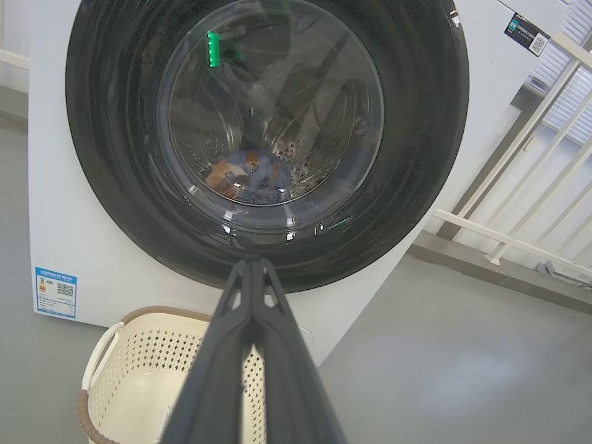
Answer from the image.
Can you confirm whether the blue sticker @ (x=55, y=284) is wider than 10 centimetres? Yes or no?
no

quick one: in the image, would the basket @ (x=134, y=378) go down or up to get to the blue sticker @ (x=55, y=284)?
up

